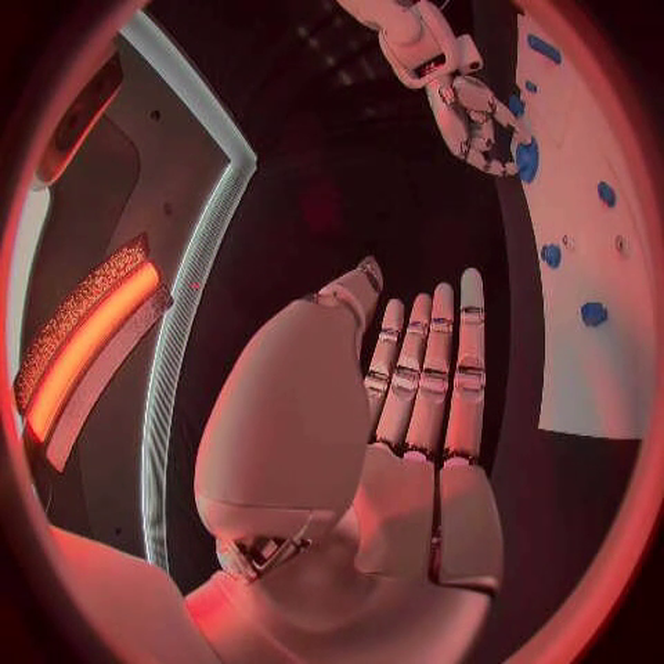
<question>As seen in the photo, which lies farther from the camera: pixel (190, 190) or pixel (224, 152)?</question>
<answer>pixel (224, 152)</answer>
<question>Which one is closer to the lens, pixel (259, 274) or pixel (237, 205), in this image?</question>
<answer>pixel (259, 274)</answer>
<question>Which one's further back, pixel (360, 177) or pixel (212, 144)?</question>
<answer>pixel (212, 144)</answer>
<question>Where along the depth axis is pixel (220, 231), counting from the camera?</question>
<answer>roughly 4.0 ft</answer>
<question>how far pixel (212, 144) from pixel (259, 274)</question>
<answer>roughly 4.7 ft</answer>
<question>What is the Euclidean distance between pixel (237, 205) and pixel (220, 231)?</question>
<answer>roughly 0.9 ft</answer>
